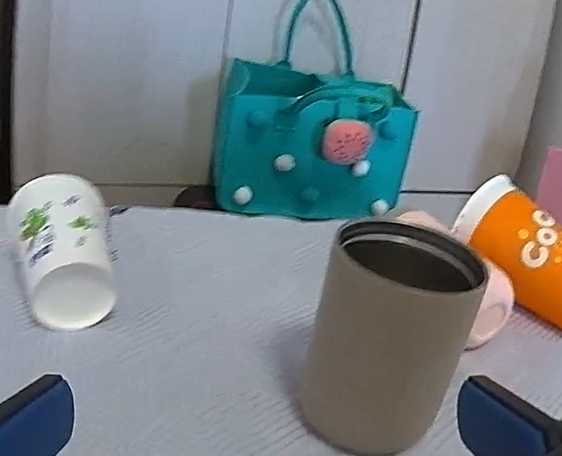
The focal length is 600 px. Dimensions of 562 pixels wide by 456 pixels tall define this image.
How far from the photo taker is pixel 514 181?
1303 millimetres

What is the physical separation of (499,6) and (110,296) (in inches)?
41.09

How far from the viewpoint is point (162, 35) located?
3.050 feet

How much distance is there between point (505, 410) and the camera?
115 millimetres

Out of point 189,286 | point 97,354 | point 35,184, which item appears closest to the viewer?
point 97,354

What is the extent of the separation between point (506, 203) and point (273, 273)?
19.4 cm

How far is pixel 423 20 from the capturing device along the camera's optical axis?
1.057m

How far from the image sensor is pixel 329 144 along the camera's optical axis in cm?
85.5

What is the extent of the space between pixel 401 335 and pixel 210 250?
9.16 inches

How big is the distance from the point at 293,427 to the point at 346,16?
2.832ft

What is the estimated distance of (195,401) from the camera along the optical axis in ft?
0.996

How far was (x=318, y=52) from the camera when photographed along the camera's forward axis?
3.321 ft

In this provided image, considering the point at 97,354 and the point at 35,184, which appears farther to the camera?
the point at 35,184

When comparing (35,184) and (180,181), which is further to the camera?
(180,181)

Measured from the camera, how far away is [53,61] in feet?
2.924

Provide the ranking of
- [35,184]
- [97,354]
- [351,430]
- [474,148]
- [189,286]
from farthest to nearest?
[474,148], [189,286], [35,184], [97,354], [351,430]

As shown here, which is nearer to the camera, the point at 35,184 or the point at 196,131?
the point at 35,184

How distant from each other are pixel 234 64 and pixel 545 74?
2.354ft

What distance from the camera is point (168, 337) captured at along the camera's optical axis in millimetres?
349

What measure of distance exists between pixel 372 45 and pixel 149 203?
490 mm

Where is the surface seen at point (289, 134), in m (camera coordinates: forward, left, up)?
(0.857, -0.012, 0.135)

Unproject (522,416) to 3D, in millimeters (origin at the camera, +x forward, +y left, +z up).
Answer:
(109, -48, -37)

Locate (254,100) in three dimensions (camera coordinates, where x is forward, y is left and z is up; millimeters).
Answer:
(825, 36, 178)
